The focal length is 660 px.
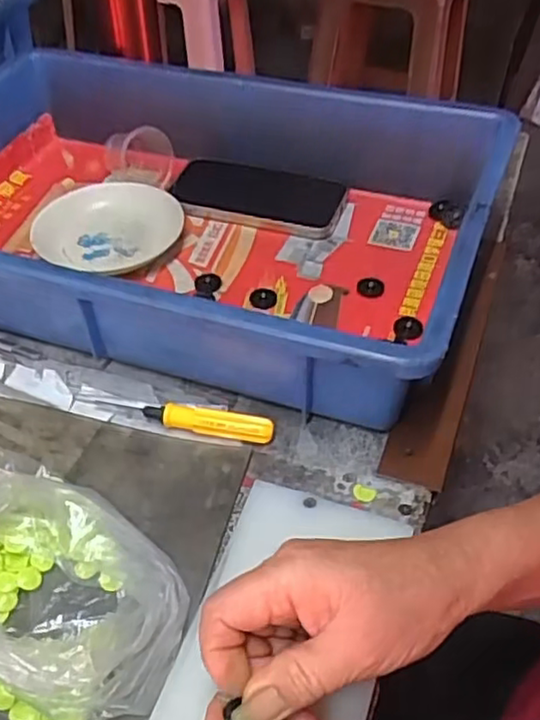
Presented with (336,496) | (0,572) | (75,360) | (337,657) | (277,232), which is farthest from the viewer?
(277,232)

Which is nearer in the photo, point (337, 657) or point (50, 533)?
point (337, 657)

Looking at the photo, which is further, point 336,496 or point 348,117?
point 348,117

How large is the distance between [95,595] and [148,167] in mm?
420

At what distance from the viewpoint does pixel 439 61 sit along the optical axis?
1671mm

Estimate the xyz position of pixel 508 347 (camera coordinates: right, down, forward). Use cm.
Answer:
(46.6, -1.0, 135.3)

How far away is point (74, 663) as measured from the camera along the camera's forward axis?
26.1cm

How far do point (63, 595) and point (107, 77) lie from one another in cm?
44.6

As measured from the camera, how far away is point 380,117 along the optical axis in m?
0.55

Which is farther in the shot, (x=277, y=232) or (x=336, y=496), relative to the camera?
(x=277, y=232)

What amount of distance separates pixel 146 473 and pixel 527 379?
107.2 cm

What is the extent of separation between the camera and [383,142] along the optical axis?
566 mm

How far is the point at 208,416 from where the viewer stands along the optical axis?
15.96 inches

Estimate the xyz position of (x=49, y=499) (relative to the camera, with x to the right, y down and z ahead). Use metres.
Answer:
(-0.121, 0.078, 0.347)

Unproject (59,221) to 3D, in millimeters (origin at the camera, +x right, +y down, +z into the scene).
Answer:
(-167, -102, 542)

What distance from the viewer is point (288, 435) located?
16.22 inches

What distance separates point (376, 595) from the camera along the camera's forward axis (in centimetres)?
24.2

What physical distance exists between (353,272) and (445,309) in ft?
0.51

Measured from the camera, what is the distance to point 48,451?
398 mm

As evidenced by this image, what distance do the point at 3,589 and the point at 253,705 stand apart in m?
0.16

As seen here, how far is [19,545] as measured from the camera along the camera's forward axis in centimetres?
33.4

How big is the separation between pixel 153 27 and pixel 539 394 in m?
0.93

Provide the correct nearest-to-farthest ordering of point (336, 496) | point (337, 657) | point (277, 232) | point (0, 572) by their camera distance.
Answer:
point (337, 657), point (0, 572), point (336, 496), point (277, 232)
